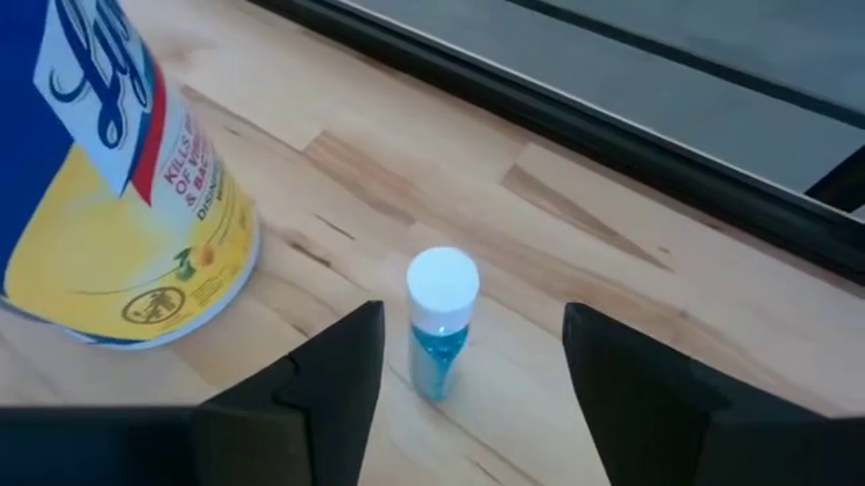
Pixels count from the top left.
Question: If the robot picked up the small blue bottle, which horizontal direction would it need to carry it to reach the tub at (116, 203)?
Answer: Left.

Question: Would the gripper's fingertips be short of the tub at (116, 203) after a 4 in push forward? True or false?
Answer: False.

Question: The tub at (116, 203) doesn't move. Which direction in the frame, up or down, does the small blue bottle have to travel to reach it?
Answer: Up.

